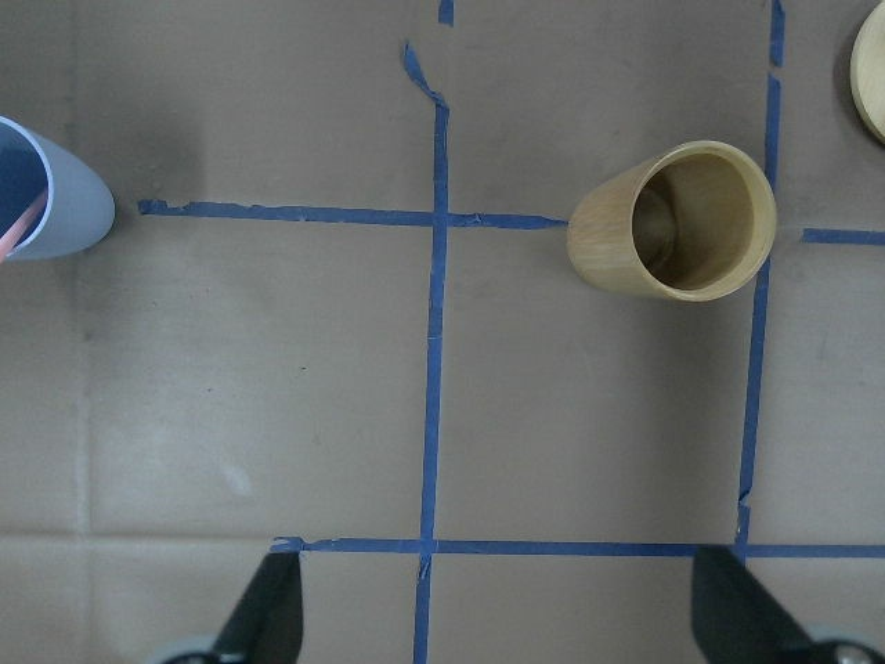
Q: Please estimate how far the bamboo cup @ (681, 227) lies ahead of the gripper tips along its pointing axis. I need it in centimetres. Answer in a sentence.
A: Counting only the direction the gripper points, the bamboo cup @ (681, 227) is ahead of the jaw tips by 29.4 centimetres.
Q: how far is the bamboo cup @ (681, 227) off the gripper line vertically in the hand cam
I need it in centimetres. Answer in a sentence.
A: On the wrist cam picture, the bamboo cup @ (681, 227) is away from where the fingers aim, vertically, by 10.4 centimetres up.
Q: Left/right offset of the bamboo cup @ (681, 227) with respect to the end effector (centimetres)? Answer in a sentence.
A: Measured left/right from the fingertips, the bamboo cup @ (681, 227) sits 15.1 centimetres right.
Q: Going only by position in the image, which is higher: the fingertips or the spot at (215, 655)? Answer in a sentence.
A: In the image, the fingertips appear higher than the spot at (215, 655).
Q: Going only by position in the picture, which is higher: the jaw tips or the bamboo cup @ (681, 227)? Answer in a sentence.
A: In the picture, the bamboo cup @ (681, 227) appears higher than the jaw tips.
